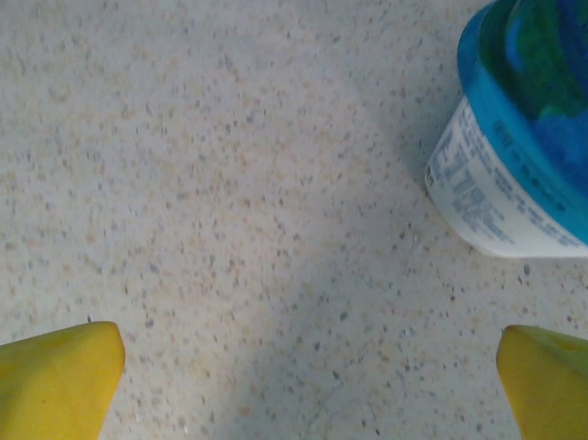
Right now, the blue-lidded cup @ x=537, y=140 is 8.0 cm from the gripper tips.
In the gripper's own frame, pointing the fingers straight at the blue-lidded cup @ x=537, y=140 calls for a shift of 6.0 cm right and 4.4 cm up.
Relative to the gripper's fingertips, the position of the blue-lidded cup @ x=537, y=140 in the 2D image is higher.
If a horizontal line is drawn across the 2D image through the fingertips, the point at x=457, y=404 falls below it.
